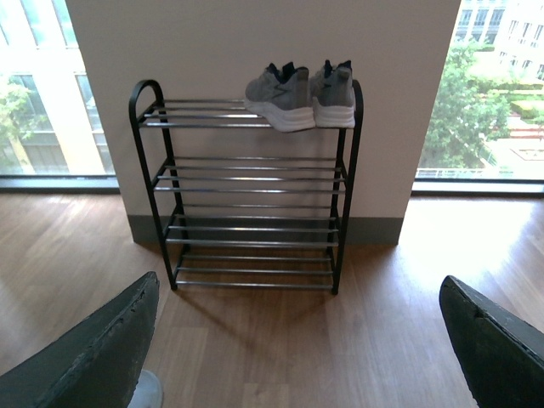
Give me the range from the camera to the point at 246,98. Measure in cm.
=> about 66.8 centimeters
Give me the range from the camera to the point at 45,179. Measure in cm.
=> about 146.1 centimeters
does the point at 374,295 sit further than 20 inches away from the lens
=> yes
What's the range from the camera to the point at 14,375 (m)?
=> about 0.061 meters
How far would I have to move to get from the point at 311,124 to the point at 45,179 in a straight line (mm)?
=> about 1338 millimeters
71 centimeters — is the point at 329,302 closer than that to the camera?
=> no
